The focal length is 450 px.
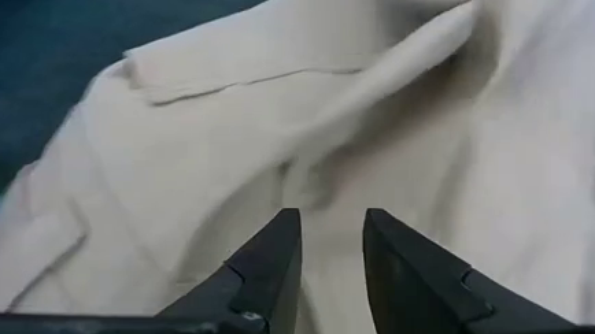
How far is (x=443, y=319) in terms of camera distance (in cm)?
6.2

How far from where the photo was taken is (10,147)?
187mm

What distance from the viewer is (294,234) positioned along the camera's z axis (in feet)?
0.289

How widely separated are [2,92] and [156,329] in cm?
20.3

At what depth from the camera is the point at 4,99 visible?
19.1 cm

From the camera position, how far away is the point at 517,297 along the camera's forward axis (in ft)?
0.216

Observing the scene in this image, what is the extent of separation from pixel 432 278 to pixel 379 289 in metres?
0.022

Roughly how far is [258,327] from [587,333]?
1.32 inches

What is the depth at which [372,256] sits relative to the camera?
0.309 feet

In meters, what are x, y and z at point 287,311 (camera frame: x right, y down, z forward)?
(-0.002, 0.024, 0.076)

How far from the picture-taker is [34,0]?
0.209 m

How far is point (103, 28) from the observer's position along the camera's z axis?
0.712ft

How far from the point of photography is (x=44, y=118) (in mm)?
195

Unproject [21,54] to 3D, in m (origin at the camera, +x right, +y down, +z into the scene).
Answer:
(-0.129, -0.053, 0.199)

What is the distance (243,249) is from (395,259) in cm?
2.7

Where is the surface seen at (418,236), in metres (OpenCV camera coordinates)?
(0.024, 0.013, 0.088)
